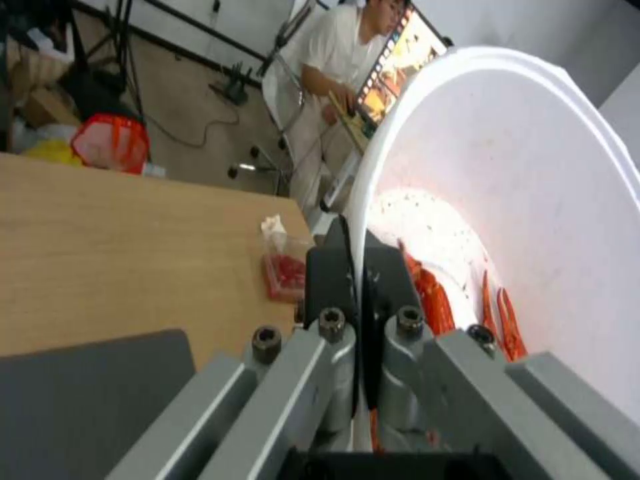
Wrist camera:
Prompt: Give me the range from the camera to point <485, 226>.
Response: Roughly 22.2 centimeters.

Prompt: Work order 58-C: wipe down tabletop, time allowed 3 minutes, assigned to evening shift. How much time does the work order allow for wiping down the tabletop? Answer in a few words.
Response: 3 minutes

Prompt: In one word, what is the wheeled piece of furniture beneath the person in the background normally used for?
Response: Sitting

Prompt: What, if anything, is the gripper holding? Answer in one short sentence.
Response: The gripper is holding the rim of a large white container.

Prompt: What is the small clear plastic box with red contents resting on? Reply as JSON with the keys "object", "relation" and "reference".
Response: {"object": "clear plastic box", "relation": "on", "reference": "wooden table"}

Prompt: For this image, determine the depth of point <257, 25>.
Response: I'd estimate 301.7 centimeters.

Prompt: What's the camera's distance to the white tissue at pixel <273, 225>?
Response: Its depth is about 77.2 centimeters.

